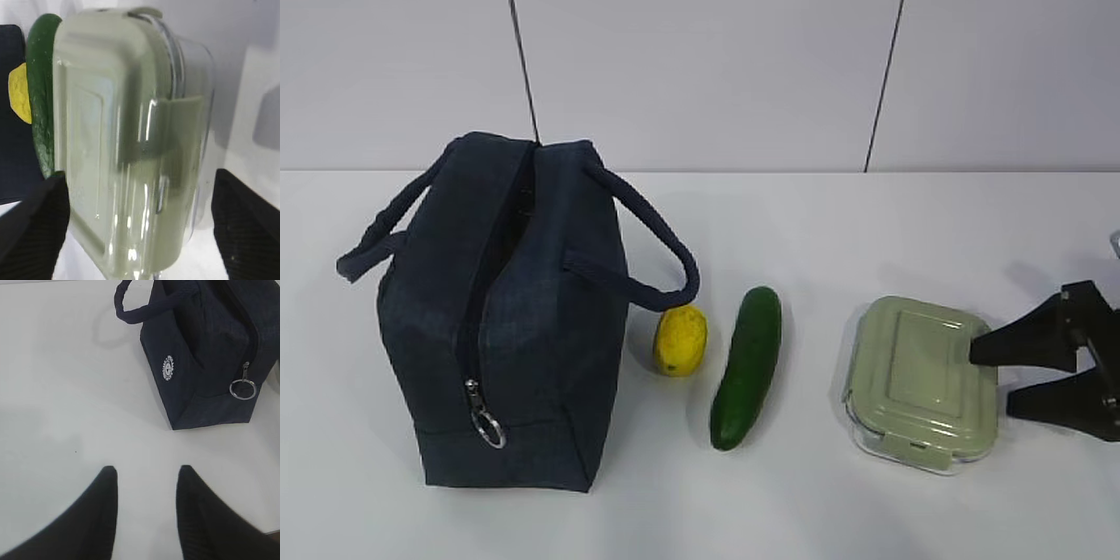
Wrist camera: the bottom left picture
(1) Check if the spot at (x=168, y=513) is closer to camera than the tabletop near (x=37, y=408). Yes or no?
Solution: Yes
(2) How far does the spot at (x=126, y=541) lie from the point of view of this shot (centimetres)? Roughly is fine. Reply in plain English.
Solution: The distance between the lens and the spot at (x=126, y=541) is 32 cm.
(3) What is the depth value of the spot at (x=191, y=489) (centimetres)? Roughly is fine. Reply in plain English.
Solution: In this image, the depth of the spot at (x=191, y=489) is roughly 10 cm.
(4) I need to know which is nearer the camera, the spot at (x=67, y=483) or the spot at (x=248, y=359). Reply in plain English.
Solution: Looking at the spot at (x=67, y=483) and the spot at (x=248, y=359), what sits nearer the lens is the spot at (x=248, y=359).
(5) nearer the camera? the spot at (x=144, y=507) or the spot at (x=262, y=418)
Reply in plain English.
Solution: Between the spot at (x=262, y=418) and the spot at (x=144, y=507), the nearer to the camera turns out to be the spot at (x=144, y=507).
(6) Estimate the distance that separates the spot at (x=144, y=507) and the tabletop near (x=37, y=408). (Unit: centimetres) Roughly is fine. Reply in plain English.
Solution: The distance separating the spot at (x=144, y=507) and the tabletop near (x=37, y=408) is roughly 20 cm.
